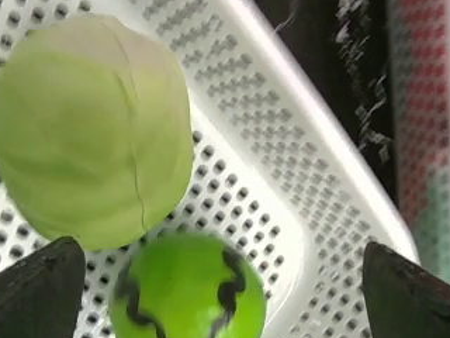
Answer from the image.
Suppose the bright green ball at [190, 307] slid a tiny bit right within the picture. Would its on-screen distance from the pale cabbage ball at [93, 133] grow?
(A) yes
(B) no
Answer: A
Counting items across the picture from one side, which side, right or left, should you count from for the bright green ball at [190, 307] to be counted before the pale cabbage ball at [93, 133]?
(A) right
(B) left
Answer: A
